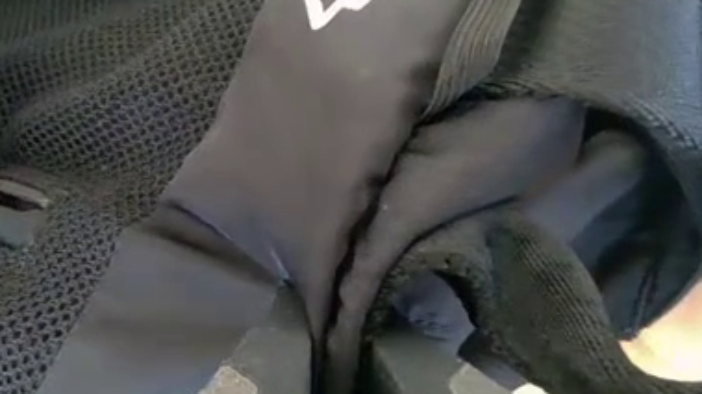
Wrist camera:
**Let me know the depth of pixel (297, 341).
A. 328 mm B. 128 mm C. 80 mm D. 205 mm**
C

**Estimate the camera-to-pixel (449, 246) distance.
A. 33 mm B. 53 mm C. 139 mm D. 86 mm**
D

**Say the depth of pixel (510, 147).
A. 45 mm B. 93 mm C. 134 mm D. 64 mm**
B

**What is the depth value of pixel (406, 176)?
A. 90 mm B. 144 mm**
A

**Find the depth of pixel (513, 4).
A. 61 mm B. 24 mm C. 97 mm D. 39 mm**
C

